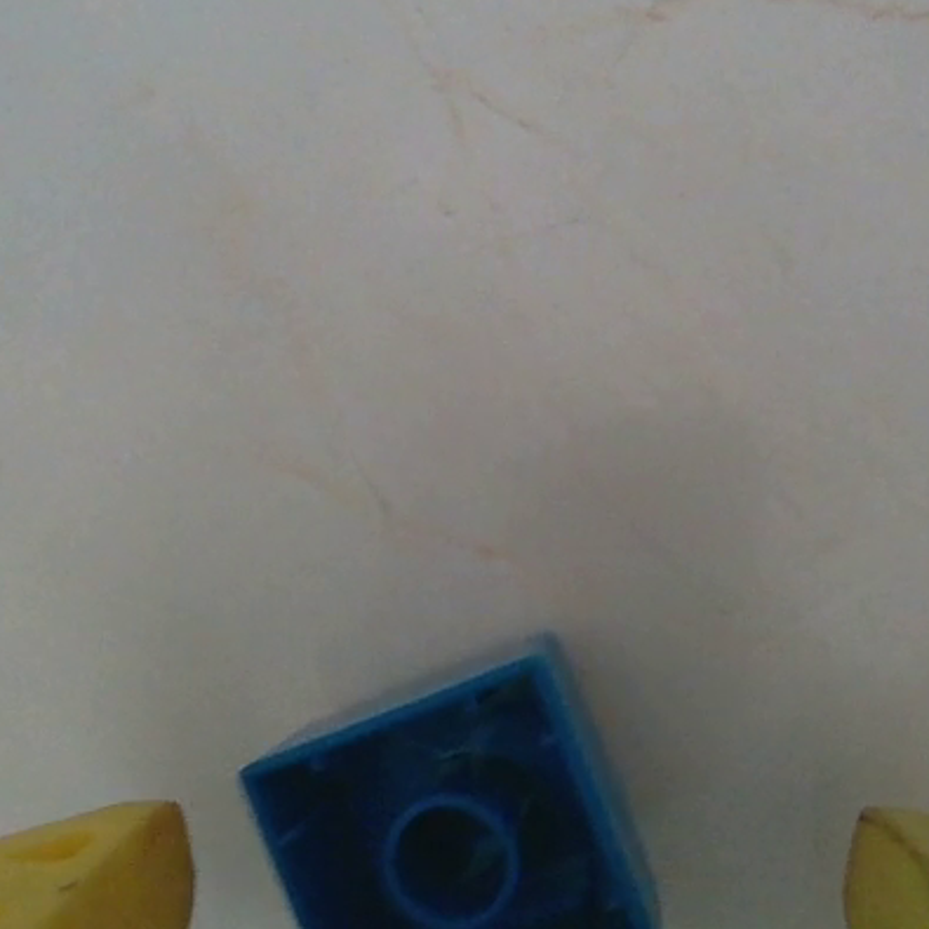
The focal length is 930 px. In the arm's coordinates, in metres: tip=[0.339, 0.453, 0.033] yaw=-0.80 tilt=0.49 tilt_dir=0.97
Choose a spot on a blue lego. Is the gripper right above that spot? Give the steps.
Blue lego: at (452, 838)
Going straight down, the gripper lands at: (521, 850)
Error right in the image ≈ -0.007 m
Error up in the image ≈ 0.001 m
Image right, in the arm's axes = (cos(yaw), sin(yaw)) = (cos(-0.80), sin(-0.80)) = (0.697, -0.717)
Image up, in the arm's axes = (-sin(yaw), cos(yaw)) = (0.717, 0.697)
Move = error right × image right + error up × image up = -0.007 × (0.697, -0.717) + 0.001 × (0.717, 0.697) = (-0.004, 0.006) m
Goal = tip + move = (0.339, 0.453) + (-0.004, 0.006) = (0.335, 0.459) m
Length of the move = √((-0.004)² + 0.006²) = 0.007 m
Lined up (within 0.02 m)? 0.007 < 0.02, so yes
